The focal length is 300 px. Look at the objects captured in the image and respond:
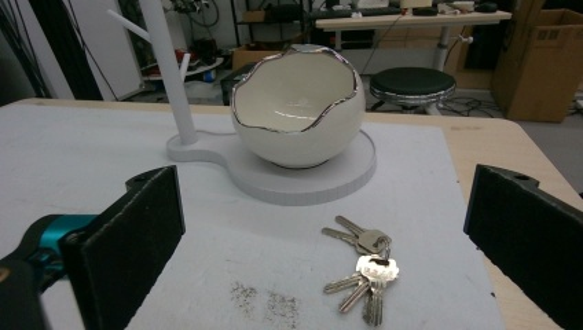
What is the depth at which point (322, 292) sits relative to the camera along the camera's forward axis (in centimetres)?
20.3

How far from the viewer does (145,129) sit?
1.434 feet

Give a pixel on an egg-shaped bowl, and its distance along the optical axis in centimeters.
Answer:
(300, 109), 34.8 centimeters

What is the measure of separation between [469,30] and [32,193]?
2577 mm

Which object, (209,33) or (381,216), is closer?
(381,216)

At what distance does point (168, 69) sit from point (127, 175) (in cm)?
12.7

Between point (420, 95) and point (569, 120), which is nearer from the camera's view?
point (420, 95)

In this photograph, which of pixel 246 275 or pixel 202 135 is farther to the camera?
pixel 202 135

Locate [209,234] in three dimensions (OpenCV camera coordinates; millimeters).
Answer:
(-69, 59, 257)

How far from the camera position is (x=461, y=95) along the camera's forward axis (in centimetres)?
226.2

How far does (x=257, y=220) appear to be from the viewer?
0.27 m

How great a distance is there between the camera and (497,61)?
214.7 centimetres

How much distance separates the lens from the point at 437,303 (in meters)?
0.19

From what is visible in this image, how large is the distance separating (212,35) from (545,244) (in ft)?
10.26

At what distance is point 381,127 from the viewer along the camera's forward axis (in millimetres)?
406

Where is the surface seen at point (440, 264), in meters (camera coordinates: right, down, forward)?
(0.109, 0.072, 0.215)

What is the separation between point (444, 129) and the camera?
1.415ft

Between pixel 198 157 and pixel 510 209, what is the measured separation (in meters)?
0.33
